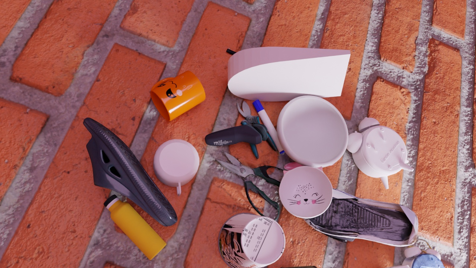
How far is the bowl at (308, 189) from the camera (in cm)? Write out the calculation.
Opposite edges: (278, 192), (332, 192)
Real size ~ 11.9 cm
Size in pixels = 332 - 278 = 54 px
Focal length ~ 340 px
Distance from the camera = focal length * real size / size in pixels = 340 * 11.9 / 54 = 74.9 cm
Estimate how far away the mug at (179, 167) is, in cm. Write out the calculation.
Opposite edges: (190, 143), (161, 182)
Real size ~ 10.1 cm
Size in pixels = sqrt((190 - 161)**2 + (182 - 143)**2) = 49 px
Distance from the camera = focal length * real size / size in pixels = 340 * 10.1 / 49 = 70.1 cm
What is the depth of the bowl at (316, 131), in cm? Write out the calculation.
Opposite edges: (312, 95), (312, 166)
Real size ~ 17.1 cm
Size in pixels = 166 - 95 = 71 px
Distance from the camera = focal length * real size / size in pixels = 340 * 17.1 / 71 = 81.9 cm
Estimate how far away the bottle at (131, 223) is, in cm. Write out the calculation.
Opposite edges: (108, 198), (158, 252)
Real size ~ 14.6 cm
Size in pixels = sqrt((158 - 108)**2 + (252 - 198)**2) = 74 px
Distance from the camera = focal length * real size / size in pixels = 340 * 14.6 / 74 = 67.1 cm
